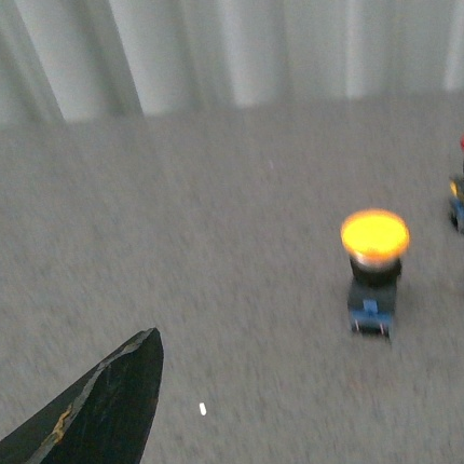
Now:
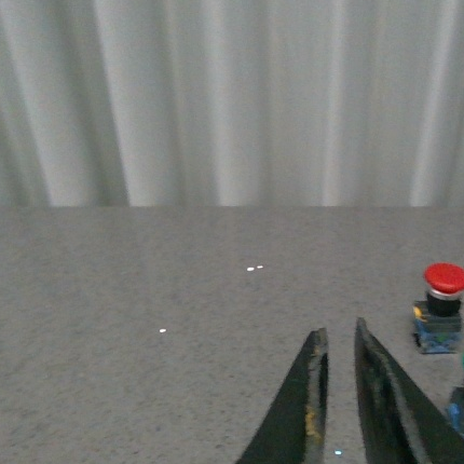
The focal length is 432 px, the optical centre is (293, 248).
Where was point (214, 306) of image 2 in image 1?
[235, 202]
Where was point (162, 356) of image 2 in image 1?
[184, 251]
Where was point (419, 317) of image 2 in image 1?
[455, 195]
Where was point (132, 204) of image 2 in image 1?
[145, 112]
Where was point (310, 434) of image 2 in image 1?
on the gripper
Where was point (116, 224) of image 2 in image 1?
[130, 133]
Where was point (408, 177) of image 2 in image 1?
[441, 56]
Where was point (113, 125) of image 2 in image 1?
[115, 24]
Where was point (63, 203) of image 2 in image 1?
[76, 119]
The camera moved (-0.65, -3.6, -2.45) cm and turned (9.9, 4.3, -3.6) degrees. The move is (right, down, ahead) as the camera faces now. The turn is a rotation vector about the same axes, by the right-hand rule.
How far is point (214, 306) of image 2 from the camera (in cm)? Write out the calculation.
Same point in image 1: (235, 202)
Lens distortion: small
Corrected for the turn = (235, 202) rotated by (-9.9, -4.3, 3.6) degrees = (203, 272)
Shift in y = 272 - 306 = -34 px
Pixels from centre = 272 - 248 = 24 px
Depth = (focal length · move down - pixels from centre · move ahead) / shift = (432 · (-3.6) - 24 · (-2.45)) / (-34) = (-1555.2 - (-58.8)) / (-34) = -1496.4 / (-34) = 44.0 cm
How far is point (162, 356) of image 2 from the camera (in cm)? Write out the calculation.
Same point in image 1: (184, 251)
Lens distortion: small
Corrected for the turn = (184, 251) rotated by (-9.9, -4.3, 3.6) degrees = (144, 319)
Shift in y = 319 - 356 = -37 px
Pixels from centre = 319 - 248 = 71 px
Depth = (focal length · move down - pixels from centre · move ahead) / shift = (432 · (-3.6) - 71 · (-2.45)) / (-37) = (-1555.2 - (-173.95)) / (-37) = -1381.25 / (-37) = 37.3 cm
